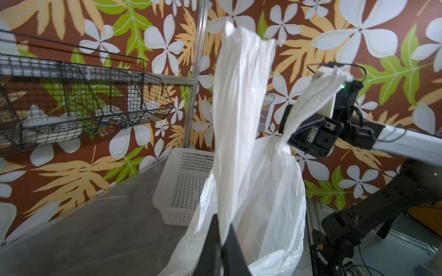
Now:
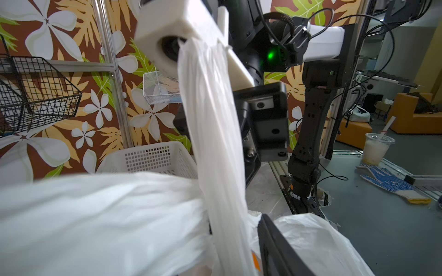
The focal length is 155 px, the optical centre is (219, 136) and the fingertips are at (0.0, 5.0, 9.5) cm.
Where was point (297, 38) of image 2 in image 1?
[362, 130]
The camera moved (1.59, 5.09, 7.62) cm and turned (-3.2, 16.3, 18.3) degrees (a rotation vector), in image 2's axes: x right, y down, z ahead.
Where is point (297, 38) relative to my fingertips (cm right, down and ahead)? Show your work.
In image 1: (362, 130)
Lens distortion: small, but non-square pixels can throw off triangulation
Estimated depth ≈ 19.5 cm
Right of the camera ≈ 9.8 cm
Down from the camera ≈ -11.6 cm
Offset = (right, down, depth) - fingertips = (9.8, -11.6, 19.5) - (0.0, 5.0, 9.5) = (9.8, -16.6, 10.0) cm
Between the fingers? no
